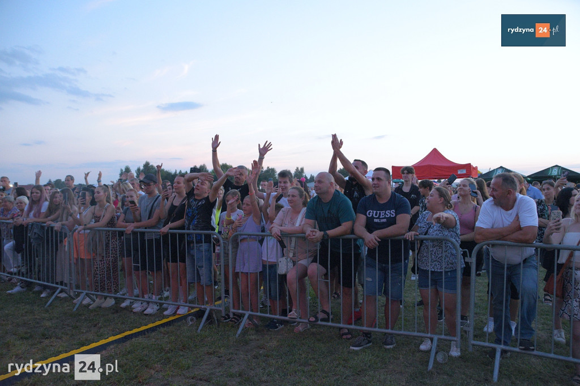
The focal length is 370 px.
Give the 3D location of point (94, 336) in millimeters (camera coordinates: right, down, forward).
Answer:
(-2632, 1937, 5055)

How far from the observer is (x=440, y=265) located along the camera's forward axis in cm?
430

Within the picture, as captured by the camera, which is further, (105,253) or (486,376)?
(105,253)

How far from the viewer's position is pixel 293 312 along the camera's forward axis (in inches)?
205

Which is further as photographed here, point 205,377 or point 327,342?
point 327,342

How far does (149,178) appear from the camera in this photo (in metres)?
6.68

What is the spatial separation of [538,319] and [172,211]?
594cm

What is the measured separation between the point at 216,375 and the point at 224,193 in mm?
3928

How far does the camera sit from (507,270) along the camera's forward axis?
166 inches

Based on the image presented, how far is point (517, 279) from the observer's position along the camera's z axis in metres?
4.14

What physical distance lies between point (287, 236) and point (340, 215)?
2.59 ft

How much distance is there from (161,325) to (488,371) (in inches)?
167

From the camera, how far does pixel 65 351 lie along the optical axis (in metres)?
4.59

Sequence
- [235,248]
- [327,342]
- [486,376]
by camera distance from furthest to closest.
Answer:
1. [235,248]
2. [327,342]
3. [486,376]

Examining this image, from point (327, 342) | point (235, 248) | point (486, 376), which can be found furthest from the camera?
point (235, 248)

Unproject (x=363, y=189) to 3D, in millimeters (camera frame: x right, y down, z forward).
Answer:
(1127, -56, 5715)

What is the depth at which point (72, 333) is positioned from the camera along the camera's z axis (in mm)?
5238

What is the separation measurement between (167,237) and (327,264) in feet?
9.20

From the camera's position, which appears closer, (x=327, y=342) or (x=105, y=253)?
(x=327, y=342)

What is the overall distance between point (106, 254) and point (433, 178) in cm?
1675

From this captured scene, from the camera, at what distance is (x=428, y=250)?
4418mm

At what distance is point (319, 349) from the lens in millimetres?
4539

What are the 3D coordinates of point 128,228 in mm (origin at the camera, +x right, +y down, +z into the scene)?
(-2639, 580, 6137)
